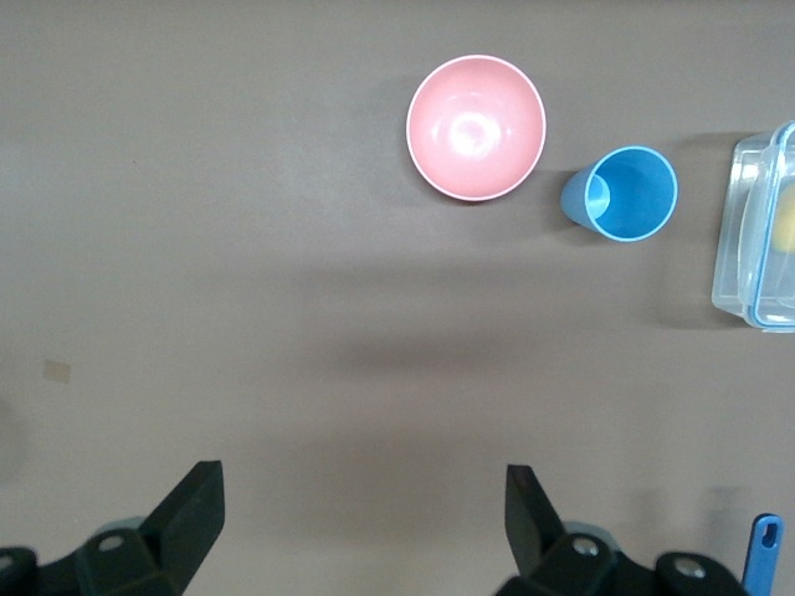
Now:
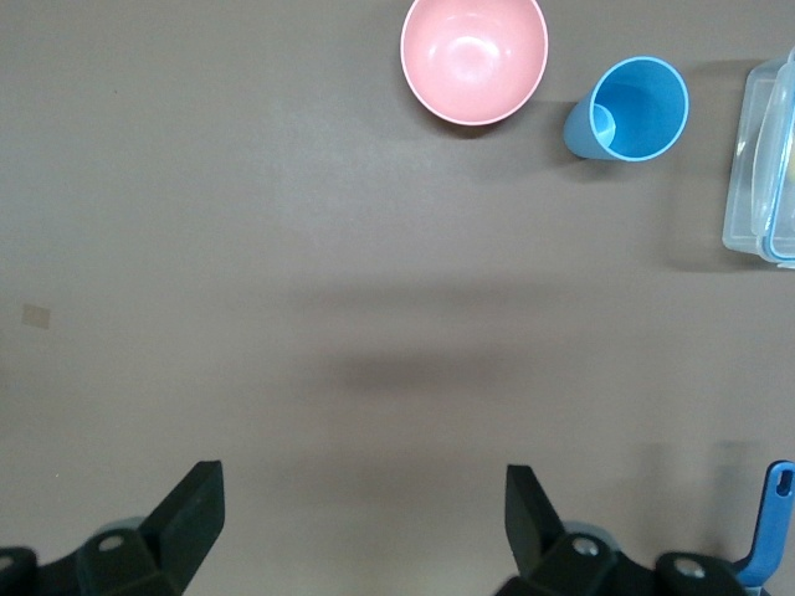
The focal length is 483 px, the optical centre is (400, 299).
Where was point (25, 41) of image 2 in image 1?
[50, 117]
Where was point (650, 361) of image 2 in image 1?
[643, 413]
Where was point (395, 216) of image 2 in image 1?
[400, 278]
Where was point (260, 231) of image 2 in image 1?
[271, 292]
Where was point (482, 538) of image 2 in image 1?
[483, 578]
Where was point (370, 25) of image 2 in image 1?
[376, 100]
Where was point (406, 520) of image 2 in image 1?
[410, 562]
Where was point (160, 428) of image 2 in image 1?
[176, 476]
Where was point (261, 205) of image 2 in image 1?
[272, 268]
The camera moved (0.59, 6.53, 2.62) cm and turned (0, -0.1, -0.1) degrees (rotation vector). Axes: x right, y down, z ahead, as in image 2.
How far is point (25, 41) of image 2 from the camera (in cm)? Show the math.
Match in image 1: (50, 117)
Lens distortion: small
With the camera's turn undone = (50, 117) rotated by (0, 0.1, 0.1) degrees = (52, 117)
Shift in y = 117 - 41 = 76 px
Pixels from centre = 117 - 299 = -182 px
Depth = (focal length * move down - pixels from centre * move ahead) / shift = (483 * 6.53 - (-182) * 2.62) / 76 = (3153.99 - (-476.84)) / 76 = 3630.83 / 76 = 47.8 cm
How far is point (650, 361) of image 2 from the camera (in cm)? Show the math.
Match in image 1: (643, 413)
Lens distortion: small
With the camera's turn undone = (643, 413) rotated by (0, 0.1, 0.1) degrees = (644, 414)
Shift in y = 414 - 361 = 53 px
Pixels from centre = 414 - 299 = 115 px
Depth = (focal length * move down - pixels from centre * move ahead) / shift = (483 * 6.53 - 115 * 2.62) / 53 = (3153.99 - 301.3) / 53 = 2852.69 / 53 = 53.8 cm
